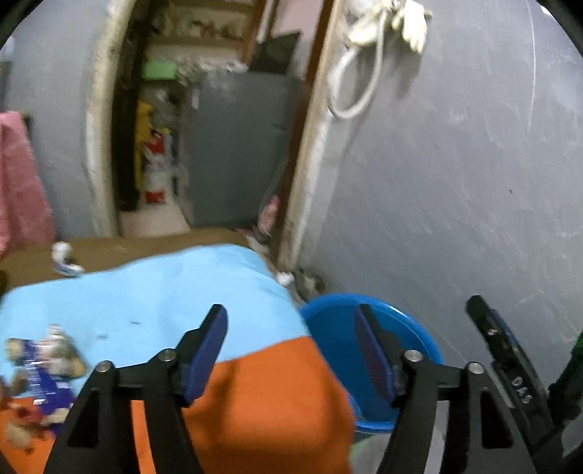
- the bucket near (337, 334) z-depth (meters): 0.433
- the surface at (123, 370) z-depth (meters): 0.061
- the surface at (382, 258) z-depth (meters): 0.729
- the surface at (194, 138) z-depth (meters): 0.899
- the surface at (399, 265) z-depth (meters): 0.671
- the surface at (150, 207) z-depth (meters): 1.338
